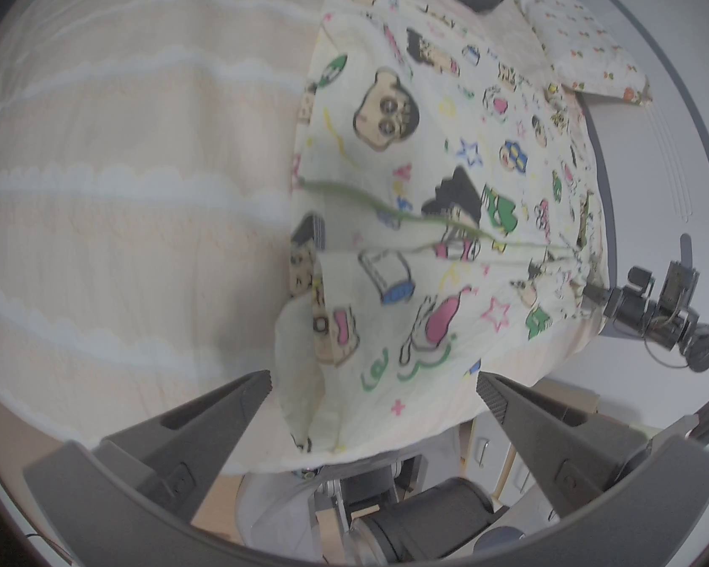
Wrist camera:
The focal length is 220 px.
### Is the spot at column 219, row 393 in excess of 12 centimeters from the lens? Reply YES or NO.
NO

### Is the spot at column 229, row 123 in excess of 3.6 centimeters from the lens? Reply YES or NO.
YES

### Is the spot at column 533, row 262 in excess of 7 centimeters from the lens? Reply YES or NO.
YES

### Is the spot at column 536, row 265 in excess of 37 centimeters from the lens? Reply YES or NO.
NO

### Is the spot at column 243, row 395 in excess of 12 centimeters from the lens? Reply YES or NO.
NO

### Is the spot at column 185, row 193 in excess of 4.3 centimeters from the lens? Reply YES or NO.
YES

